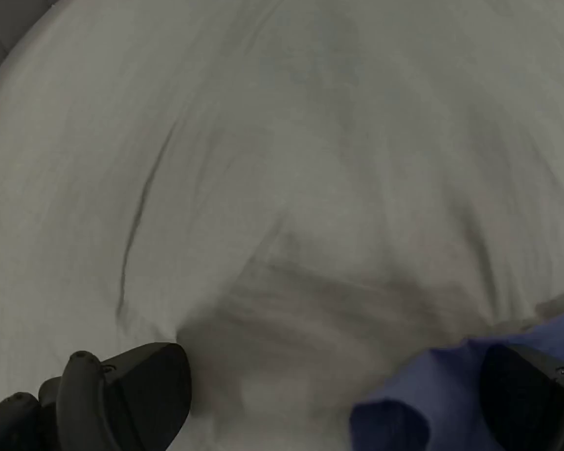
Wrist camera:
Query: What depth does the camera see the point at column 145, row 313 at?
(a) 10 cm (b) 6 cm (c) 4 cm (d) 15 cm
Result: (a)
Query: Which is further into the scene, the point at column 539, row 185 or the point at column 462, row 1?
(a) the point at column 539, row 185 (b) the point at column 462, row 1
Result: (b)
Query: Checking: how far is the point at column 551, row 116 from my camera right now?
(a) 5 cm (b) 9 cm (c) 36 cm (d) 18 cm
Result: (b)
